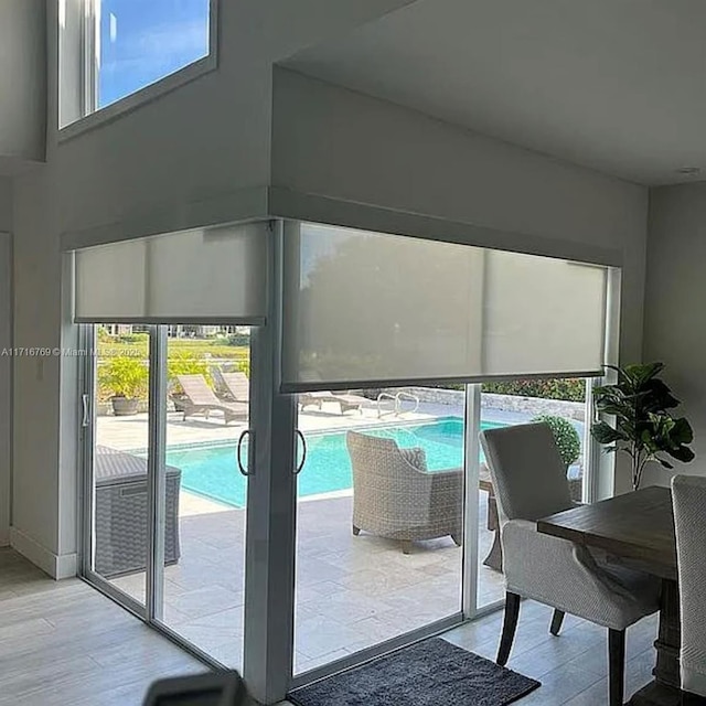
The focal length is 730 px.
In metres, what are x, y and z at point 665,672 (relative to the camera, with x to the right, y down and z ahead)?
(1.26, 1.29, 2.94)

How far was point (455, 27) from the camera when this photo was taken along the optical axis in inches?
87.5

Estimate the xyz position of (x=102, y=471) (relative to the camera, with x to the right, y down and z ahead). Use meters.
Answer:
(-1.38, 0.65, 4.01)

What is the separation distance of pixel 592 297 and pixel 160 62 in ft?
8.64

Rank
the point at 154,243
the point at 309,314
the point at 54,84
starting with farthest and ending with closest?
the point at 54,84
the point at 154,243
the point at 309,314

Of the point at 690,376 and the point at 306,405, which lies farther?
the point at 690,376

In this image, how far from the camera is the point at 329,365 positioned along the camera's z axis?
2.83m

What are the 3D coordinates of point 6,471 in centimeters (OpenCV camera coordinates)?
(-226, 77, 477)

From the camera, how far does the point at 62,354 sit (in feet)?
13.5

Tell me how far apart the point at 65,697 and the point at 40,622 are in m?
0.77

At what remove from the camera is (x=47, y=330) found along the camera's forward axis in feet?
14.0

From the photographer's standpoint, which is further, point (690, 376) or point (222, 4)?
point (690, 376)

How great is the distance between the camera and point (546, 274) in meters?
3.83

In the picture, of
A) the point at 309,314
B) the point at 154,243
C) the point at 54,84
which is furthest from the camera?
the point at 54,84

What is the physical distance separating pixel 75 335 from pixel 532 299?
2.53 metres

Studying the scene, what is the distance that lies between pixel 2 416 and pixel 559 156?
377cm

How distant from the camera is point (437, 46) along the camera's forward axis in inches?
93.5

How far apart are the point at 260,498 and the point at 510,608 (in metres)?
1.26

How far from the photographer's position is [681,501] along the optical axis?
2.21 metres

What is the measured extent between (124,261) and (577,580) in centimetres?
249

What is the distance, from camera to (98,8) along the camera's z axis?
411cm

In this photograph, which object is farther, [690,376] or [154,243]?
[690,376]

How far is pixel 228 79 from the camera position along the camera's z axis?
9.29ft
